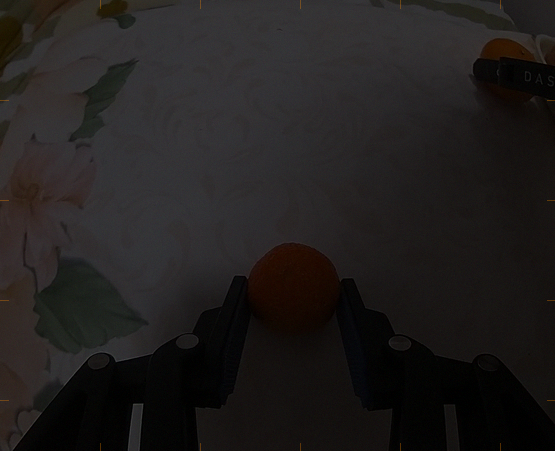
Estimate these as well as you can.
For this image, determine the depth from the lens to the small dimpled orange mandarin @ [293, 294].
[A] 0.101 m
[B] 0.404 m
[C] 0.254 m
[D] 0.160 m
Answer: A
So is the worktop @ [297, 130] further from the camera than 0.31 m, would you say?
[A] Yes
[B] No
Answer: B
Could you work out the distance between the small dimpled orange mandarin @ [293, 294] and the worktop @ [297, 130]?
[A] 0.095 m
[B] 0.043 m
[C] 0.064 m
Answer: A
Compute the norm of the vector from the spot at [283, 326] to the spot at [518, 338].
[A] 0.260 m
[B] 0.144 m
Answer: B
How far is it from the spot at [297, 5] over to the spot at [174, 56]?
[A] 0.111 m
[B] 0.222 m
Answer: A
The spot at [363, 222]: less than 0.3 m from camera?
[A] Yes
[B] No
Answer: A
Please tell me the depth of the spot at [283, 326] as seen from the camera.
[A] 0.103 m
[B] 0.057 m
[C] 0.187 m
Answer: A
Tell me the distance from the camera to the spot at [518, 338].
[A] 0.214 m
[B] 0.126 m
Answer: B
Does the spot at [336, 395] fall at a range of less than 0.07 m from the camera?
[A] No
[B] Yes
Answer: A
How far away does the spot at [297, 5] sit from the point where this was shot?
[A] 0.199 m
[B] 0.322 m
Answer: A
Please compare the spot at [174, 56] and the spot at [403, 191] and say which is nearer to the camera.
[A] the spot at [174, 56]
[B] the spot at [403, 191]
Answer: B
